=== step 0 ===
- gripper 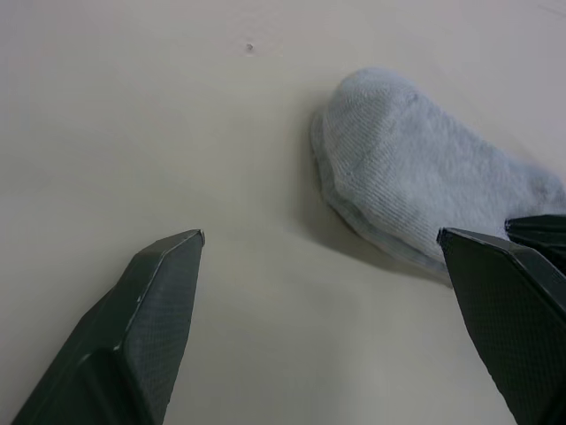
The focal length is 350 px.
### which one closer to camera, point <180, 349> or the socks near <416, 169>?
point <180, 349>

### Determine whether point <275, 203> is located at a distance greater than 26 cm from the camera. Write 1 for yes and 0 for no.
0

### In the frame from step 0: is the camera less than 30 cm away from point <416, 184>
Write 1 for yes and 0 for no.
1

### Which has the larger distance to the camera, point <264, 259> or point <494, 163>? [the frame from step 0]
point <494, 163>

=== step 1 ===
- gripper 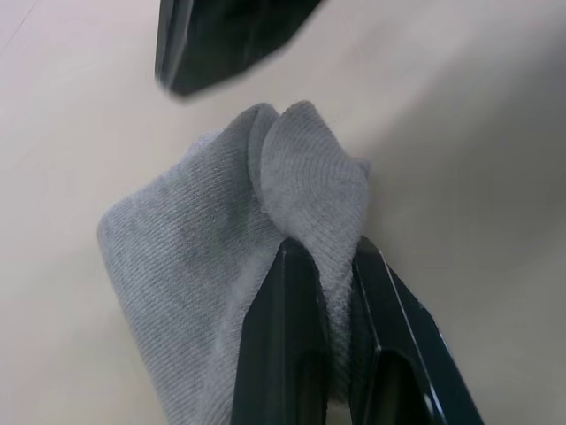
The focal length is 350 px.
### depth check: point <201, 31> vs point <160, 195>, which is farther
point <160, 195>

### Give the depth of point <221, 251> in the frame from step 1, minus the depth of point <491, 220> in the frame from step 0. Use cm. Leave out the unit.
-5.2

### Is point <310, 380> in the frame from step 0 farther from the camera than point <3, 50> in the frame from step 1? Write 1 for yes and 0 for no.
0

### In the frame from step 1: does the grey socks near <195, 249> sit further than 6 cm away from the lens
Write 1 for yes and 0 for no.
1

